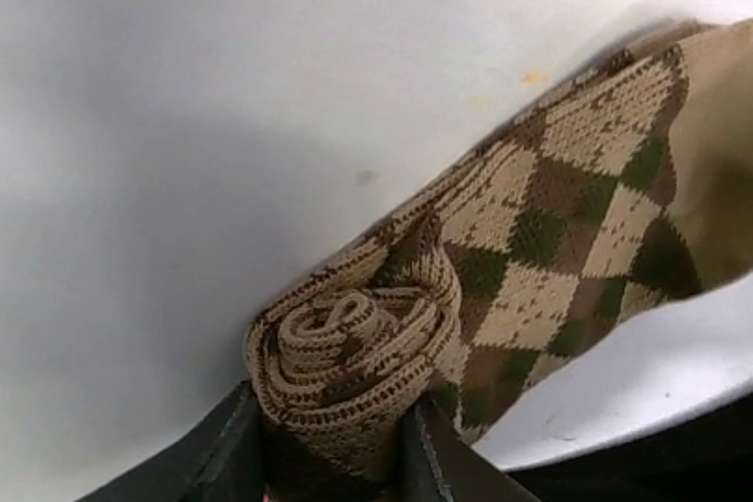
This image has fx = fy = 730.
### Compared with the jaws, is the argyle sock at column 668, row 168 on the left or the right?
I'm going with right.

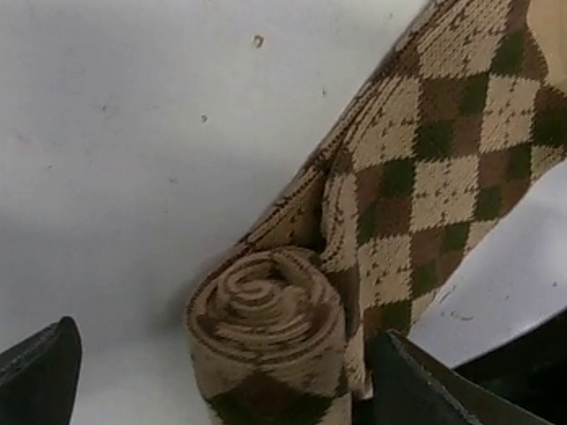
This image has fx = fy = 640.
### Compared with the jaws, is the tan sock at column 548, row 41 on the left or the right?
I'm going with right.

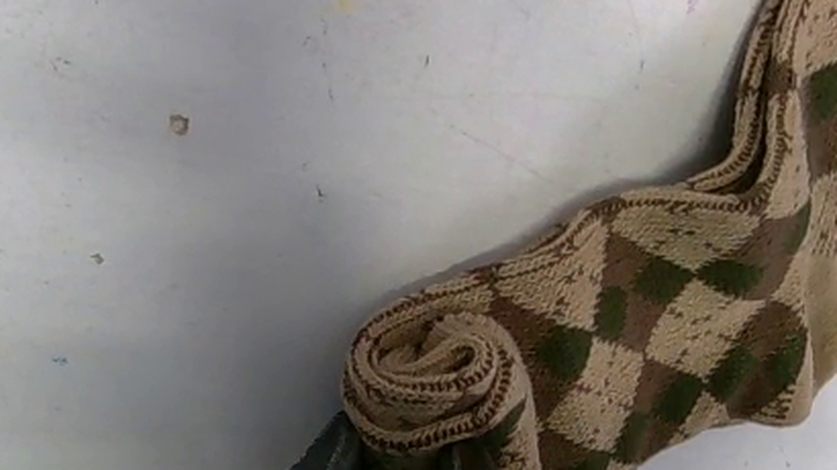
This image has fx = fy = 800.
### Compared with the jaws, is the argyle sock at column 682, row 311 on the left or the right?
I'm going with right.

